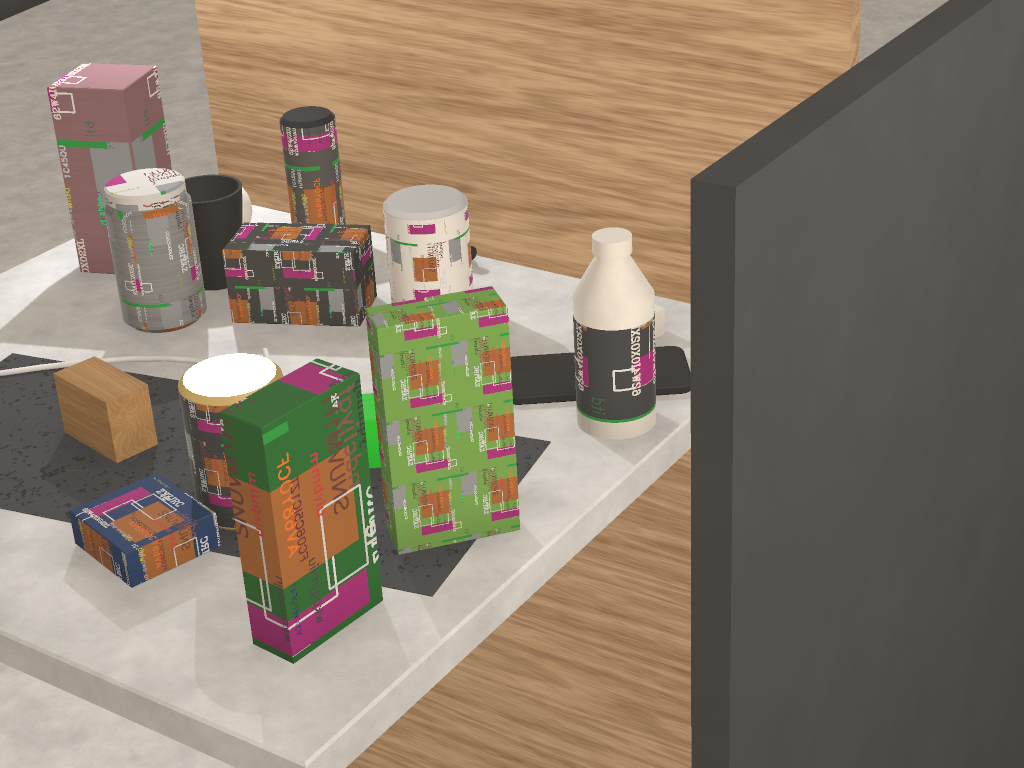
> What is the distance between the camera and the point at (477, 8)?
1.63 metres
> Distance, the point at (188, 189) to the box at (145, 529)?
0.51 metres
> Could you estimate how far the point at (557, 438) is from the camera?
1.34 metres
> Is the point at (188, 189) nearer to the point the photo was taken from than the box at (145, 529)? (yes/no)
no
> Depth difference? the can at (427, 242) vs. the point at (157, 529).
0.28 metres
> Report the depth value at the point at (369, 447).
1.31 metres
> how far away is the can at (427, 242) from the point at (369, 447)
0.25 metres
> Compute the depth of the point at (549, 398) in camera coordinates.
1.39 metres
